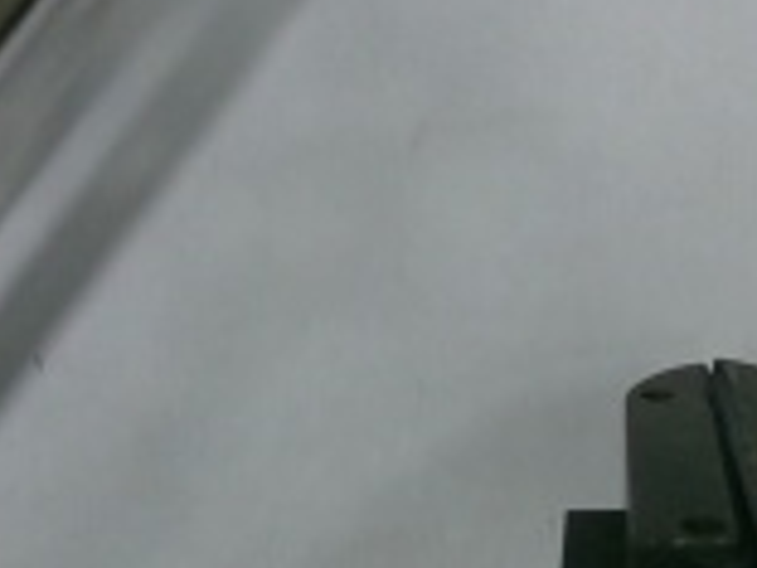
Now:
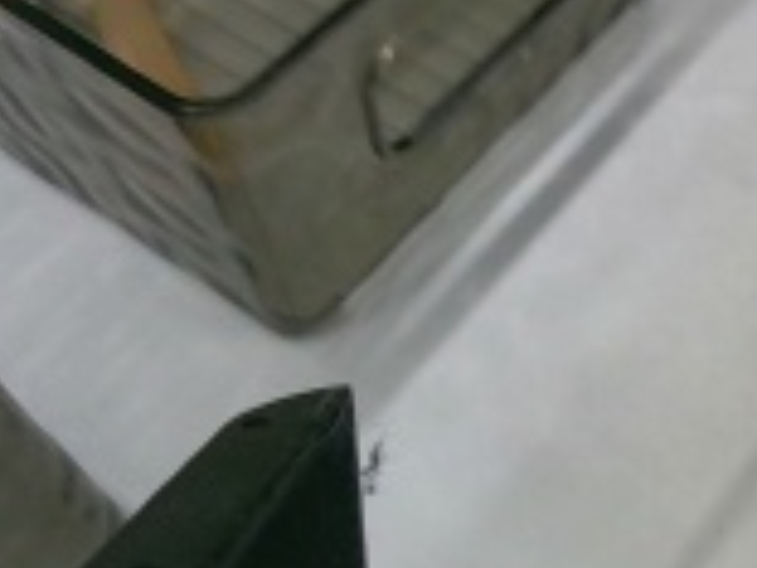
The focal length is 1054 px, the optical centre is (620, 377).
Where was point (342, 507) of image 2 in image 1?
on the gripper
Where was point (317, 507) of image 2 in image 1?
on the gripper
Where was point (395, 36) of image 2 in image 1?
out of view
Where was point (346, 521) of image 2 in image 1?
on the gripper
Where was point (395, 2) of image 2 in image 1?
out of view
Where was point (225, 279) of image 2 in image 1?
out of view
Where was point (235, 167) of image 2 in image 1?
out of view
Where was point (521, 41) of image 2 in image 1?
out of view
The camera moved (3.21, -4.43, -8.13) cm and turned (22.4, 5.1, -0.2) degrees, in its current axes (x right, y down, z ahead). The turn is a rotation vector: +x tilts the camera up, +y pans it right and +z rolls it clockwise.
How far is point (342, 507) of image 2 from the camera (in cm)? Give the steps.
Same point in image 1: it moves with the camera, so can't triangulate
Depth: about 9.3 cm
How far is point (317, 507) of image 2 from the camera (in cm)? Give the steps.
Same point in image 1: it moves with the camera, so can't triangulate
Depth: about 8.7 cm
